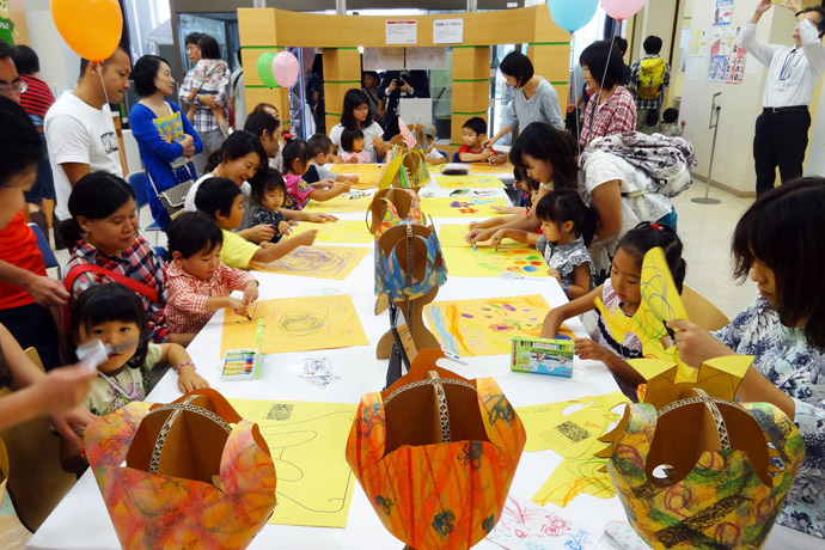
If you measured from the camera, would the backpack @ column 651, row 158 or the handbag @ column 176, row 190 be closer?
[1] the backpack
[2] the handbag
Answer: [1] the backpack
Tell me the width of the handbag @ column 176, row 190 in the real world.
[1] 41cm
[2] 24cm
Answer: [2] 24cm
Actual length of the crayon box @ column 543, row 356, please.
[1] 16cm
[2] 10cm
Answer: [1] 16cm
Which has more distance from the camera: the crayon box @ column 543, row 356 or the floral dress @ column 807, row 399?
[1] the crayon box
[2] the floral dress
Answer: [1] the crayon box
